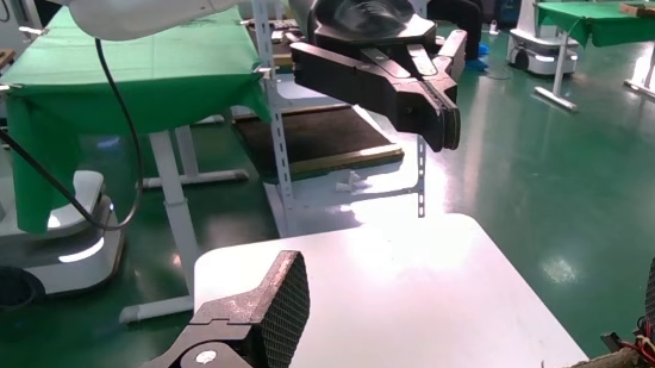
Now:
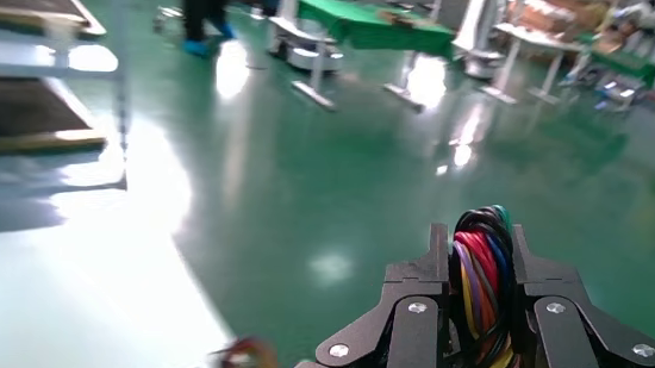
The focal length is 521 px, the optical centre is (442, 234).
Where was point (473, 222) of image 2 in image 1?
moved
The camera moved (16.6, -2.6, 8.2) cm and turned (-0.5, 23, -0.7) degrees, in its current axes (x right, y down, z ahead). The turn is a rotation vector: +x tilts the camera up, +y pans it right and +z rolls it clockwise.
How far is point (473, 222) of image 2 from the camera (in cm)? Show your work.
Same point in image 1: it moved, so can't triangulate
Depth by eye ≈ 15.0 cm
